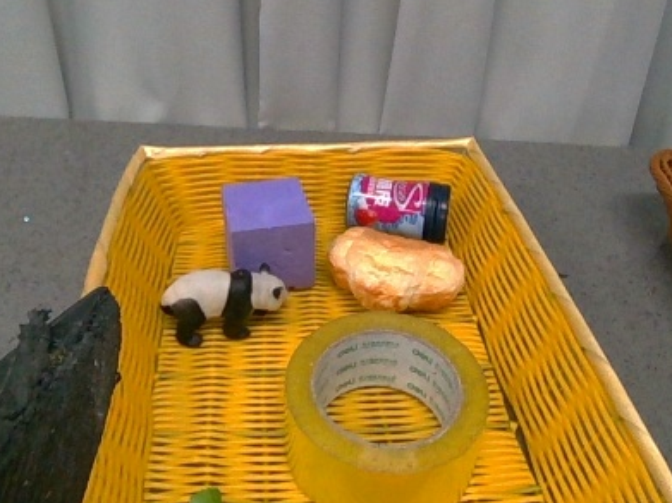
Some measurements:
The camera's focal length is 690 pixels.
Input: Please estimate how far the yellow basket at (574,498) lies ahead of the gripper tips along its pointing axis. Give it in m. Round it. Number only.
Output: 0.15
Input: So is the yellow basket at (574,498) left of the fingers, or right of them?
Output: right
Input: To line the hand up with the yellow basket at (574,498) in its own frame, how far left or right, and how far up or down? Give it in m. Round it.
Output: right by 0.11, down by 0.25
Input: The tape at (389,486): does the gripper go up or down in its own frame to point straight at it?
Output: down
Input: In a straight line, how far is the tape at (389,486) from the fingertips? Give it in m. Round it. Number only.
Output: 0.26
